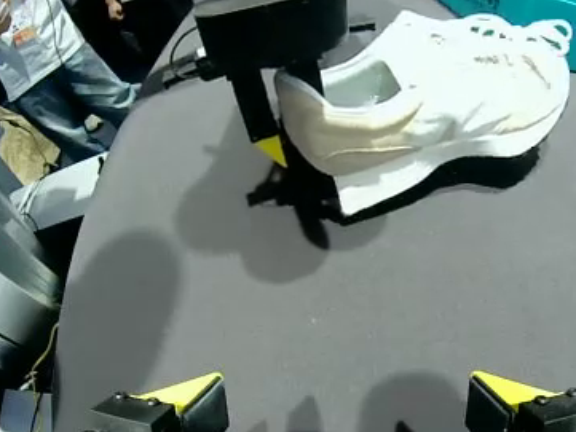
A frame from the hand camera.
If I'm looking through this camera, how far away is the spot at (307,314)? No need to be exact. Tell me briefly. Maybe 238 mm.
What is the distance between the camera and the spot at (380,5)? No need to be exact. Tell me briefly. Approximately 623 mm.
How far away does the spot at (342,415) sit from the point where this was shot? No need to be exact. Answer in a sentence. I'd estimate 189 mm.
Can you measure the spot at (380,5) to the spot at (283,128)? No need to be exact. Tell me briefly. Just about 578 mm.
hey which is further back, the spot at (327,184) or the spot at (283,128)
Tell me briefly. Looks like the spot at (327,184).
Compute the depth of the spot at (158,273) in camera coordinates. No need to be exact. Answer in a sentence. The camera is 285 mm from the spot at (158,273).
